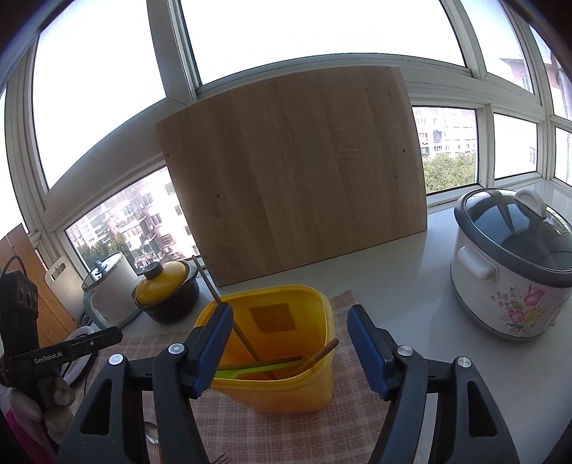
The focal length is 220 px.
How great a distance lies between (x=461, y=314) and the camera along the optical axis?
26.4 centimetres

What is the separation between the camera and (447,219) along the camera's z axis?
0.49 meters

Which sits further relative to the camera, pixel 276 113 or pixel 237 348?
pixel 276 113

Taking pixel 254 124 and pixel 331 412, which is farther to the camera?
pixel 254 124

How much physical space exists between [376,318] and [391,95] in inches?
17.74

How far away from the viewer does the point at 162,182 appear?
50.1 centimetres

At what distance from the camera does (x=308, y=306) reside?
23.6cm

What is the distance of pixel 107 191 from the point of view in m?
0.44

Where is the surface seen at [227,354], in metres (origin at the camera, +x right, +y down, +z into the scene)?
(-0.076, 0.136, 0.248)

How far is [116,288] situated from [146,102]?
471 mm

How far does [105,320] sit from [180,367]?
56.5 cm

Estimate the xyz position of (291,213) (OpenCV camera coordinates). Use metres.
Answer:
(0.008, -0.070, 0.447)

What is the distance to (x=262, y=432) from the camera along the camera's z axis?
208 millimetres

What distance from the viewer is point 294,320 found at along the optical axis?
0.26 meters

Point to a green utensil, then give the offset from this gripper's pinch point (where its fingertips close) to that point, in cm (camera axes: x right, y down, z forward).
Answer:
[257, 369], offset (-3.5, 10.1, 9.0)

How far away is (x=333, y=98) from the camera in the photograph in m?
0.35

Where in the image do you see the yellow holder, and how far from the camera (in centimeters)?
(279,389), 14.1 centimeters

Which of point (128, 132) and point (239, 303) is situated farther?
point (128, 132)

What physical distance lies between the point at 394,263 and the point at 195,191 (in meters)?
0.44
